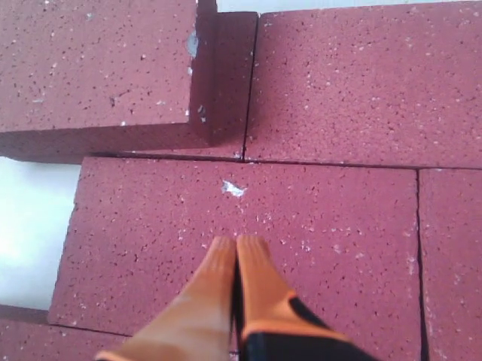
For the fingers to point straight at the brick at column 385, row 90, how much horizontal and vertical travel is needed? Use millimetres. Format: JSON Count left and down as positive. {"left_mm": -100, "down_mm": -31}
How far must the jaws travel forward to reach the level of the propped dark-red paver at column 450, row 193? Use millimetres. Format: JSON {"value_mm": 102}
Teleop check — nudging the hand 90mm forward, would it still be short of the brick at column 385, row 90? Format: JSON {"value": true}
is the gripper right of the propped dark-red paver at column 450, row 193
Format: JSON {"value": false}
